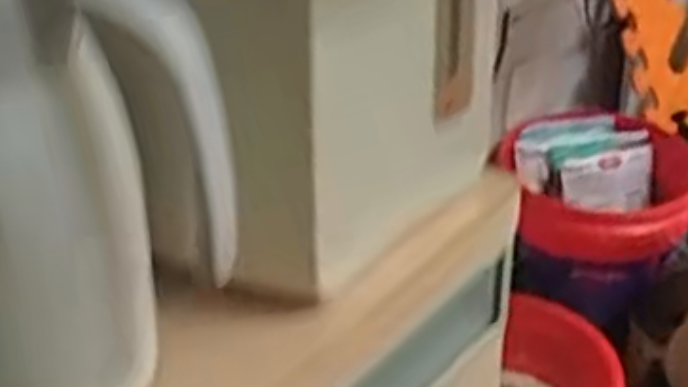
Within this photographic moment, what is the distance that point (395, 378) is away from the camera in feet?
2.239

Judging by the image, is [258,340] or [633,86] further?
[633,86]

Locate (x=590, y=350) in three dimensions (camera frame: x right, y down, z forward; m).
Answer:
(0.317, 0.201, 1.590)

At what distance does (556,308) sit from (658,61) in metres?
0.489

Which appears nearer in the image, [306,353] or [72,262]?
[72,262]

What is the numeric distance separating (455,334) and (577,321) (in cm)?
90.9

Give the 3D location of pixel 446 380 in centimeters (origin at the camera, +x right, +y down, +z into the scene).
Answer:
(6.2, 11.3, 74.2)

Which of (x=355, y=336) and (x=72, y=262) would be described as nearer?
(x=72, y=262)

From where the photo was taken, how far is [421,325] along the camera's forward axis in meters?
0.677

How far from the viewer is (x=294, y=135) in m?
0.691

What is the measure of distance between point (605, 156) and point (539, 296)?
0.297 m

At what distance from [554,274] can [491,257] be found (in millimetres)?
907

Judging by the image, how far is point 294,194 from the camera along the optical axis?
0.737 m

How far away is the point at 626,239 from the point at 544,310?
138 mm

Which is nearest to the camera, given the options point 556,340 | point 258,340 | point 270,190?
point 258,340

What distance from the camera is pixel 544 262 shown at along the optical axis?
158.5 cm

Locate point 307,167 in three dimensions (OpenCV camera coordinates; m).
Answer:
(-0.021, -0.015, 0.716)

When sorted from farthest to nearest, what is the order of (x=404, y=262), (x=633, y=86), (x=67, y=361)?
(x=633, y=86), (x=404, y=262), (x=67, y=361)

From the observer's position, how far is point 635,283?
5.356ft

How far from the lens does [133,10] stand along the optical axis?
0.469 m

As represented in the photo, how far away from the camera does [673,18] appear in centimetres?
192.8

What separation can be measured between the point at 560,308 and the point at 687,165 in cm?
38.9

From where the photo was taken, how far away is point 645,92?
1.873 m
